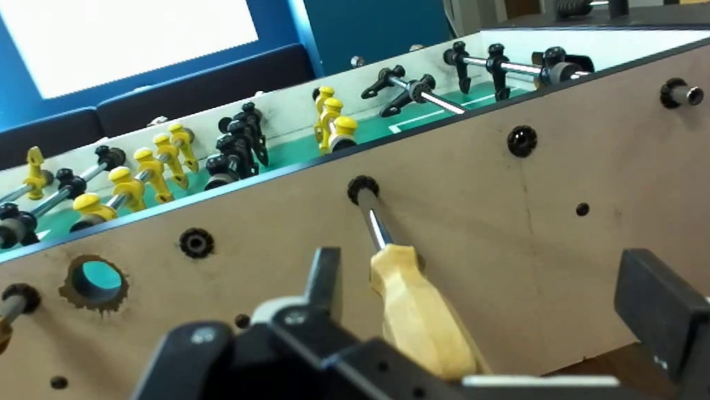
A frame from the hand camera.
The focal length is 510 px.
<question>How far from the camera would you say the surface at x=0, y=140 is? Report lengths in cm. Leave out the unit.</question>
<answer>222.2</answer>
<question>how far between the surface at x=697, y=106 and the surface at x=10, y=366
Report lengths in cm. Leave out the unit.</question>
<answer>64.0</answer>
<question>Is the surface at x=103, y=50 at a shallower depth than the surface at x=10, y=366?</question>
<answer>No.</answer>
<question>How much distance separates the camera from the surface at x=668, y=101? Report lengths in cm. Leave out the unit.</question>
<answer>44.0</answer>
<question>the depth at the surface at x=108, y=316? Report lengths in cm. Leave out the unit.</question>
<answer>44.8</answer>
